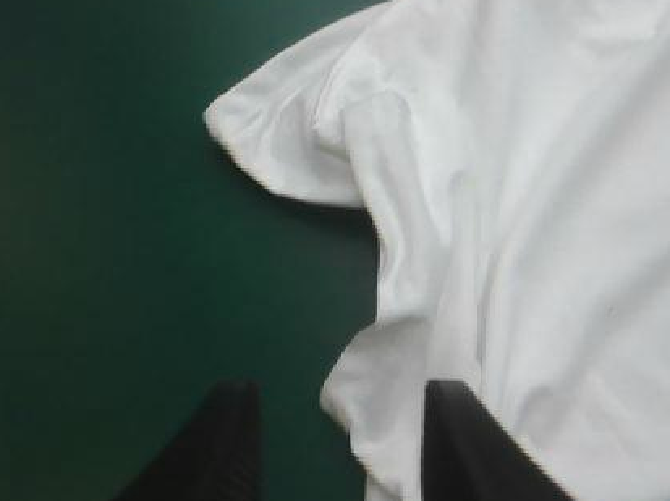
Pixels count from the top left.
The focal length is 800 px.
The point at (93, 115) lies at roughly 44 centimetres from the camera.
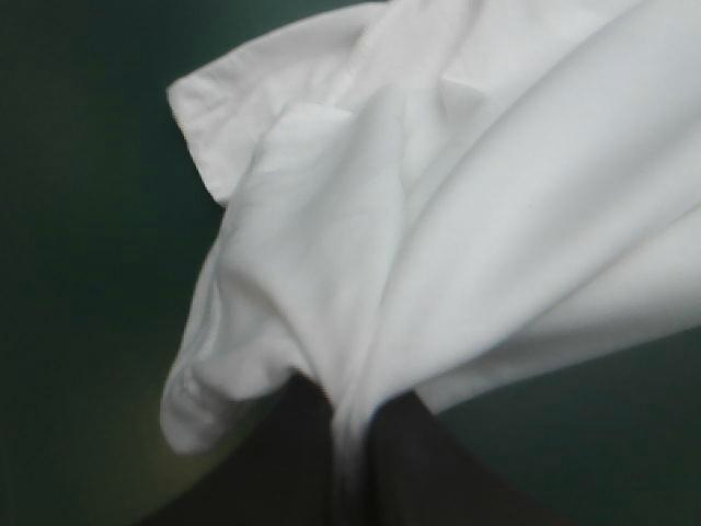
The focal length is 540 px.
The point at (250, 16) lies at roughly 30 centimetres from the camera.
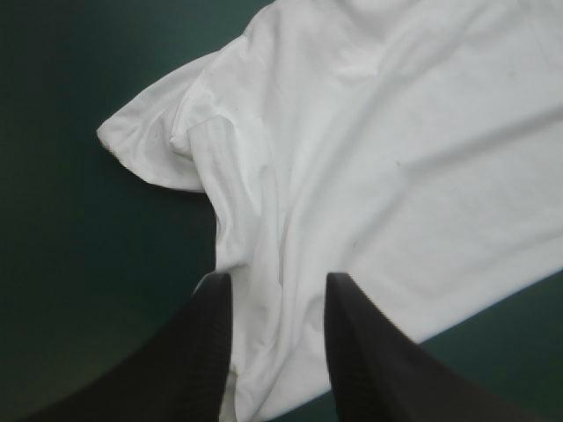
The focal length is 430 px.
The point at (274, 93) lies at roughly 38 centimetres from the camera.
